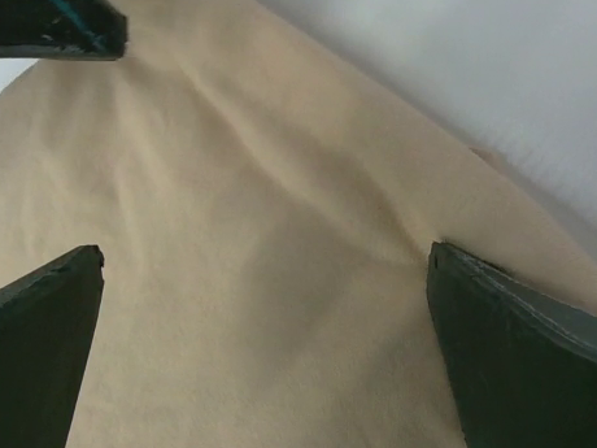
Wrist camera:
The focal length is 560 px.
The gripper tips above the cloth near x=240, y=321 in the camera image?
yes
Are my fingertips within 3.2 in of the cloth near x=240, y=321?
yes
